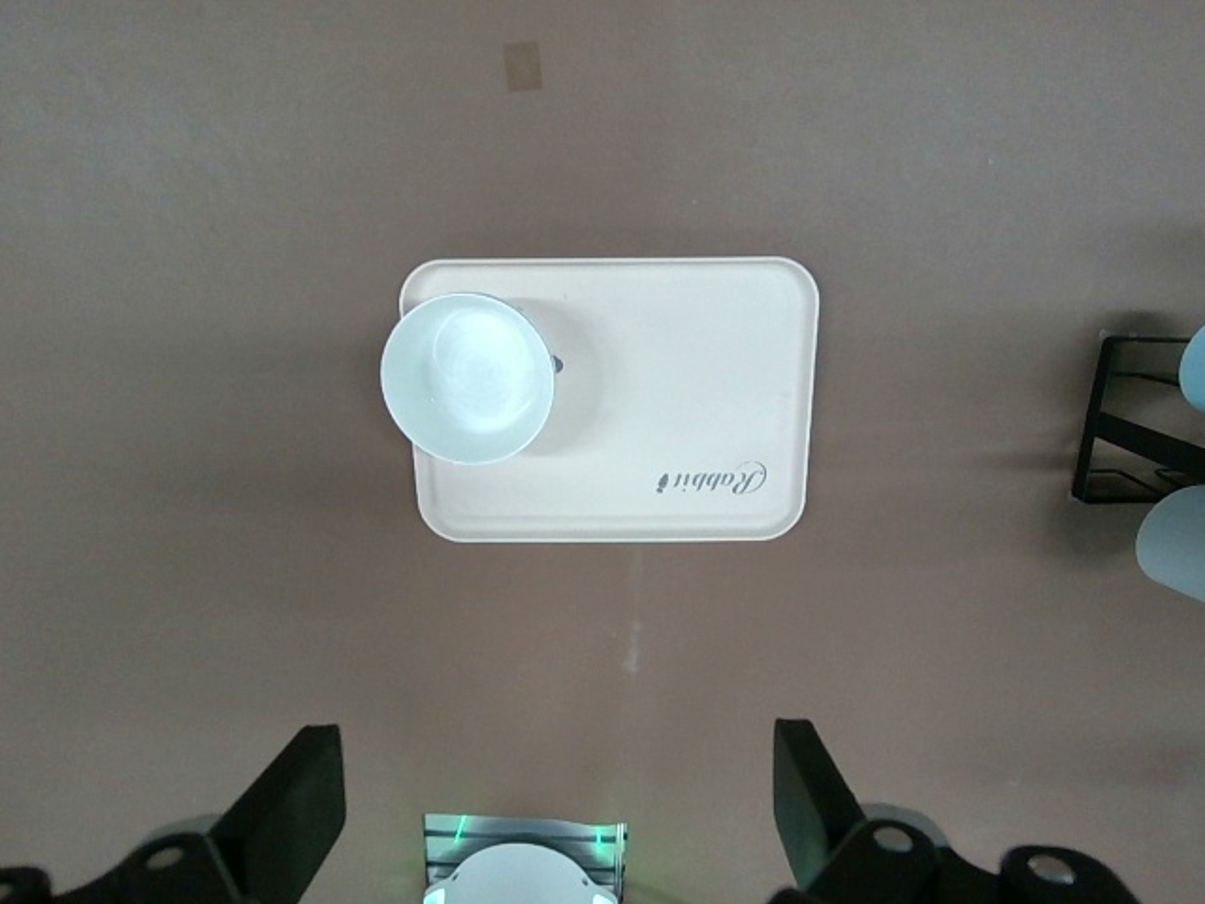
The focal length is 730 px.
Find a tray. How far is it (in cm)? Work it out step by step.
Location: (674, 432)
Opposite edges: (609, 260), (609, 541)
Span in pixels = 541 - 260 = 281 px
Physical span ~ 22.0 cm
Depth = focal length * physical span / span in pixels = 730 * 22.0 / 281 = 57.2 cm
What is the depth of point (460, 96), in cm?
50.1
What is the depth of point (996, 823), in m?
0.68
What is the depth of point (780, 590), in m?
0.61
